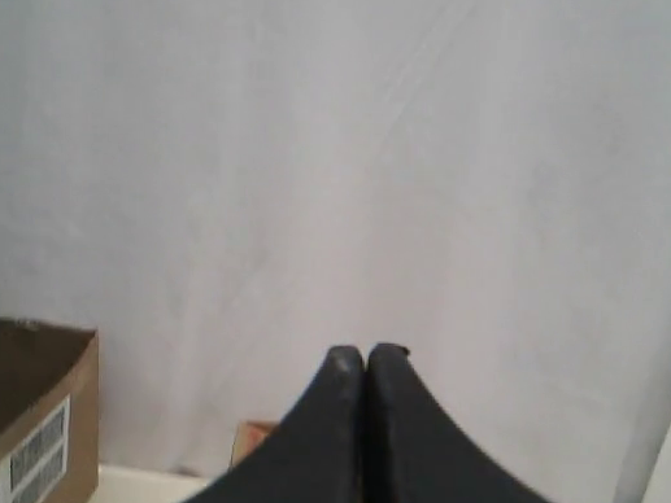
How far is the white label seen at <14, 464> from where the picture was taken? Round it.
about 52 centimetres

Depth reading at the spot at pixel <374, 33>? Round it.
about 60 centimetres

Please determine how far apart the spot at pixel <371, 123> and the spot at pixel <309, 502> are. Round it.
about 58 centimetres

The spot at pixel <512, 377> and the spot at pixel <456, 74>: which one is nearer to the camera?
the spot at pixel <456, 74>

How much further from the camera does the spot at pixel <356, 232> appear to be than the spot at pixel <369, 469>? Round it.
about 56 centimetres

Of the spot at pixel <309, 502> and the spot at pixel <371, 123>, is the latter farther from the camera?
yes

